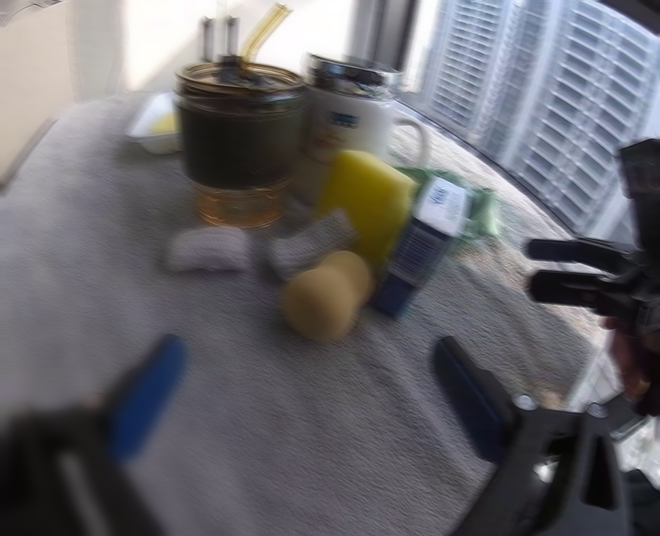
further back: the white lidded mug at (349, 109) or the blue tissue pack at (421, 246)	white lidded mug
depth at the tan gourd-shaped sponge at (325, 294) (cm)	14.4
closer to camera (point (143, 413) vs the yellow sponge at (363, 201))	point (143, 413)
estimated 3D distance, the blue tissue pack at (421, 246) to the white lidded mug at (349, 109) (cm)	11.3
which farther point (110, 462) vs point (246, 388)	point (246, 388)
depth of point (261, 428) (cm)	12.4
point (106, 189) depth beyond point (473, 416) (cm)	14.6
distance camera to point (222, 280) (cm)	17.8
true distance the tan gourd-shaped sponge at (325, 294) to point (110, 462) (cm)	11.6
